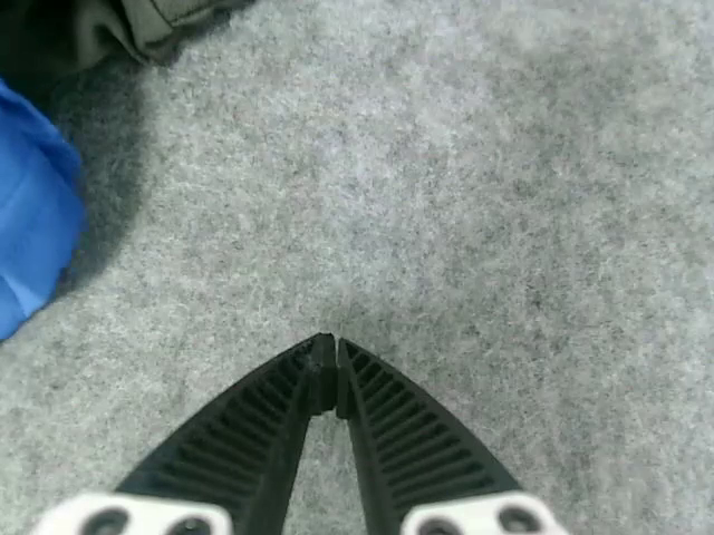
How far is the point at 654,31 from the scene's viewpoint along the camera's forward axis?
5.93 inches

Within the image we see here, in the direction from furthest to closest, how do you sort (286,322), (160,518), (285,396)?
(286,322)
(285,396)
(160,518)

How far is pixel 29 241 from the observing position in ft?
0.377

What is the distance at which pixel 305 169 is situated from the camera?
14.3 cm

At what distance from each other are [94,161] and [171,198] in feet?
0.078

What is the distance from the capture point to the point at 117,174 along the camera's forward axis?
0.460ft

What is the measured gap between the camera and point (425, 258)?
0.142 meters

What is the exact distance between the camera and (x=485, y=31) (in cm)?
14.8

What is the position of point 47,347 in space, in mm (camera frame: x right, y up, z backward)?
(-86, -21, -135)

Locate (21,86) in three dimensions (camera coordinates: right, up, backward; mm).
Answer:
(-92, 49, -134)

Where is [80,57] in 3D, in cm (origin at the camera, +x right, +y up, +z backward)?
(-7.7, 5.6, -13.4)

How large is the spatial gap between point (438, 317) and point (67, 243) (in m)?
0.097

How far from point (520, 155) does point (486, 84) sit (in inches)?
0.91

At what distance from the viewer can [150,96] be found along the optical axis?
0.143 meters

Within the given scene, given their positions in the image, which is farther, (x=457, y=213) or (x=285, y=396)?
(x=457, y=213)

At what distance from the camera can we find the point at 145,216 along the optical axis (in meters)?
0.139

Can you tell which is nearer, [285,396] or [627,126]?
[285,396]

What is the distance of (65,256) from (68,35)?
5.8 cm

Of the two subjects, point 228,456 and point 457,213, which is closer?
point 228,456

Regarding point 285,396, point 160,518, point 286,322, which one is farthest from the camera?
point 286,322

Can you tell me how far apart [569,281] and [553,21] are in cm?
7.7

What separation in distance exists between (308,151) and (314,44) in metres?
0.032

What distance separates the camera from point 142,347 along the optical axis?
0.447 ft
